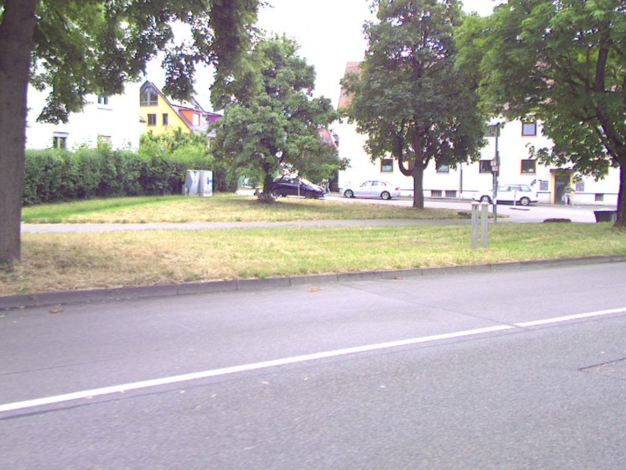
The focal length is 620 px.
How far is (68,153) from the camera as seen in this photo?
23.8m

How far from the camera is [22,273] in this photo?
26.8 ft

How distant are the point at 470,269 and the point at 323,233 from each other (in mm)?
5518

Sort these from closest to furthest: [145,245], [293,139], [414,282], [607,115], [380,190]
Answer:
[414,282], [145,245], [607,115], [293,139], [380,190]

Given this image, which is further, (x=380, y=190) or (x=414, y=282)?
(x=380, y=190)

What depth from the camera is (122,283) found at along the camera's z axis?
827 centimetres

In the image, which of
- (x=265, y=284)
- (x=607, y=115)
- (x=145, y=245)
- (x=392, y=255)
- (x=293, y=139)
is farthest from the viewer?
(x=293, y=139)

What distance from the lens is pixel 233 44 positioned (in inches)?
361

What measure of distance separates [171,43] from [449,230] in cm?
1131

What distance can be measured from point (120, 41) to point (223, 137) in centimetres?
1742

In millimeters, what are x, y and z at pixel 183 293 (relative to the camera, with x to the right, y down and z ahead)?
(-1847, 808, 8727)

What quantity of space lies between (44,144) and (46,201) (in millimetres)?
2167

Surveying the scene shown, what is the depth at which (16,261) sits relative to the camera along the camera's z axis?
8.65 metres

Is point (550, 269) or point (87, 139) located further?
point (87, 139)

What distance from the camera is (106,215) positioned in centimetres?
2079

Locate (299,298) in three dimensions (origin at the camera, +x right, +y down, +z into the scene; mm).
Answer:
(-202, 827, 8583)

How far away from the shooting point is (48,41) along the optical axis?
9688mm

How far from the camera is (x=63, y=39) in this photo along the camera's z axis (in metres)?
11.4

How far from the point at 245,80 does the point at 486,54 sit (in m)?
13.4

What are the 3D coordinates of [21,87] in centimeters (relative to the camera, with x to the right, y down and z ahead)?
(-417, -201, 825)

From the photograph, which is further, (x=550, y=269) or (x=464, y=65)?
(x=464, y=65)

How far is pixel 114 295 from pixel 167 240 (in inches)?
179

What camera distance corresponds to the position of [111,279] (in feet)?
27.3
